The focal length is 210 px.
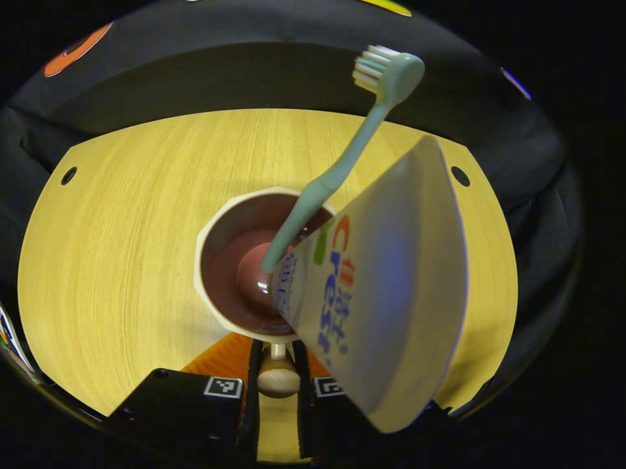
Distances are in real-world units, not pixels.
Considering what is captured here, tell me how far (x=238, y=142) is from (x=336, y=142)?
16.6 cm

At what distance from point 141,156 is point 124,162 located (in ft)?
0.146

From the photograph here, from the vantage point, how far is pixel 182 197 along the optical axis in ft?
0.828

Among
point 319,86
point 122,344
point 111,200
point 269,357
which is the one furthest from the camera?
point 319,86

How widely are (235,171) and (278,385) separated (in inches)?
11.68

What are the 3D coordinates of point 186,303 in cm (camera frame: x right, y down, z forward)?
(-14.8, 9.4, 20.3)

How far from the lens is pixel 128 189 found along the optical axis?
0.241 meters

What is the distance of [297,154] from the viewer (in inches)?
12.11

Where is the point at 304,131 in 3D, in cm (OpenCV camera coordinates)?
(-0.9, -20.7, 33.0)

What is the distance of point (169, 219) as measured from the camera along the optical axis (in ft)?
0.778

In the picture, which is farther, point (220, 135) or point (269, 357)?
point (220, 135)

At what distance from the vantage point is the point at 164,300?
7.78 inches

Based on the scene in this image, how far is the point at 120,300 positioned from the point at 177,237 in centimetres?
14.1

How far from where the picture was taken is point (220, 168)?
279 millimetres

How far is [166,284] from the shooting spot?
205 mm

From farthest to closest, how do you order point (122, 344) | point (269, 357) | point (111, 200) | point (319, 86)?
point (319, 86)
point (111, 200)
point (122, 344)
point (269, 357)

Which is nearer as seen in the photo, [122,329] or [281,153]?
[122,329]

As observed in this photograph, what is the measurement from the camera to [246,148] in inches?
11.80

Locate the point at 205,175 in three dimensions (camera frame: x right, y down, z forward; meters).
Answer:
(-0.157, -0.103, 0.271)

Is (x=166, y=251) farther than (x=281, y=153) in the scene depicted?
No

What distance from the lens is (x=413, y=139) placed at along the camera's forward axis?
375 mm

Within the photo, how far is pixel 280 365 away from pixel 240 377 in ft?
0.062

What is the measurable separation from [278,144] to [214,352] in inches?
12.95
